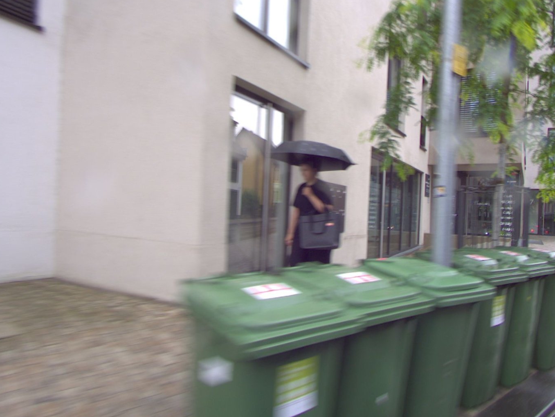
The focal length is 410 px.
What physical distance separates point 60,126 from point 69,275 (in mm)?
2151

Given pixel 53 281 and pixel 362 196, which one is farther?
pixel 362 196

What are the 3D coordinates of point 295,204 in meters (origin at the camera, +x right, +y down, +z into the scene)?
(0.22, -0.05, 4.93)

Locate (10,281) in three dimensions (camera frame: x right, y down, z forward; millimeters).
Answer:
(-3643, 957, 5693)

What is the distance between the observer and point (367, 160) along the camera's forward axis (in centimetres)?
920

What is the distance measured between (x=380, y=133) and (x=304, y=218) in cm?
149

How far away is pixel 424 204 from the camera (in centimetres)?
1422

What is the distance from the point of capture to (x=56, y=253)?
624 cm

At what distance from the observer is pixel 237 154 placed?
787 centimetres

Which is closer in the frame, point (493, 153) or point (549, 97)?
point (549, 97)

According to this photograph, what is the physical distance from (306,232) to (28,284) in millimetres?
3912

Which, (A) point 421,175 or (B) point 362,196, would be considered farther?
(A) point 421,175

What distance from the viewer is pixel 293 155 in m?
4.92

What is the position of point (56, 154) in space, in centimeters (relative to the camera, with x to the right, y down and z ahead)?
(-331, -78, 625)

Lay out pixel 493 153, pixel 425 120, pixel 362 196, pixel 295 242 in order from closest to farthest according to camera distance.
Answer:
pixel 295 242, pixel 425 120, pixel 362 196, pixel 493 153

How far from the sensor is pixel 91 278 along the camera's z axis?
5735 millimetres

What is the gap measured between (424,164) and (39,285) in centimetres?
1218

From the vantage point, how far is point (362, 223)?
29.8ft

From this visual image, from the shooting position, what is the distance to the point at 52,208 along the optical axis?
245 inches

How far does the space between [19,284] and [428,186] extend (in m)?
13.0

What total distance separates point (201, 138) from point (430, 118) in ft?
10.1

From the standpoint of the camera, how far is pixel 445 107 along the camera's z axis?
115 inches

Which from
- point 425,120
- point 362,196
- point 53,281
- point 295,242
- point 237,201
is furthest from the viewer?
point 362,196
